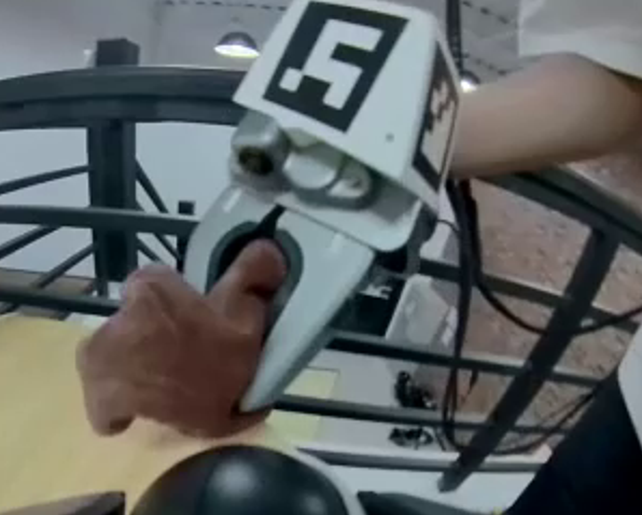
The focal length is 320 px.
Checking: how far is the spot at (x=70, y=408) from my camera right now?
Answer:
16.2 cm
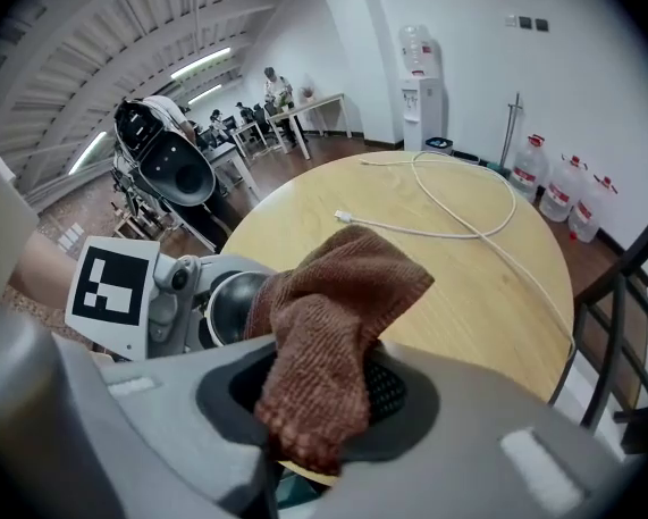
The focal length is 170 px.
Checking: how far is the spot at (x=329, y=133) from my camera right now?
Answer:
306.5 cm
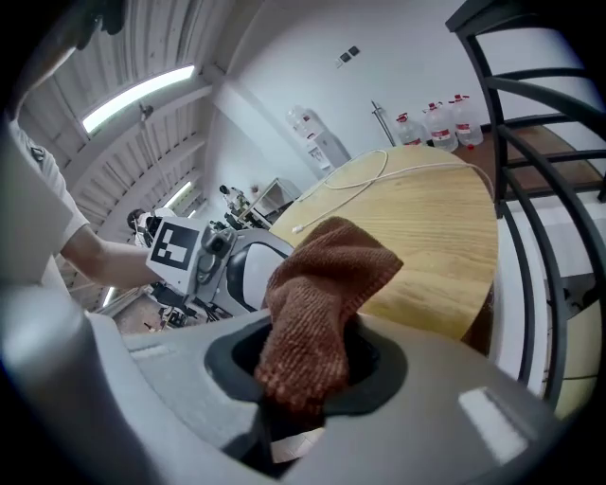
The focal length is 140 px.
Checking: how far is the spot at (x=216, y=163) from my camera right now?
Answer:
353.9 cm
